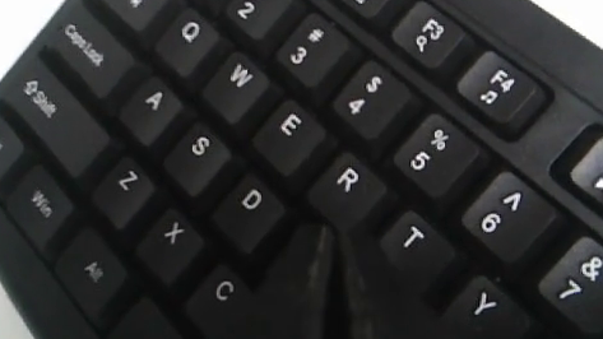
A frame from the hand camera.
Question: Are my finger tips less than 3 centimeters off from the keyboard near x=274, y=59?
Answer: no

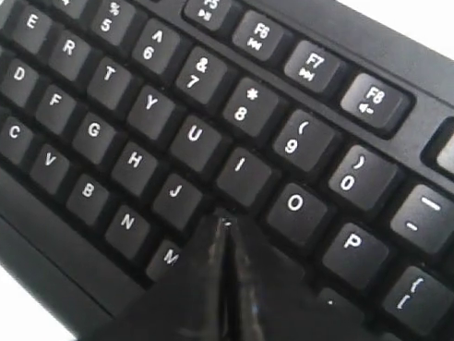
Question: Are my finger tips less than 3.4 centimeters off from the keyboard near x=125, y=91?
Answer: no

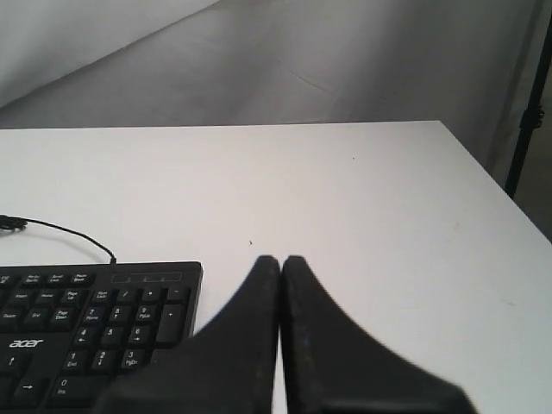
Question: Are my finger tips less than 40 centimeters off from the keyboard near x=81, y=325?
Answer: yes

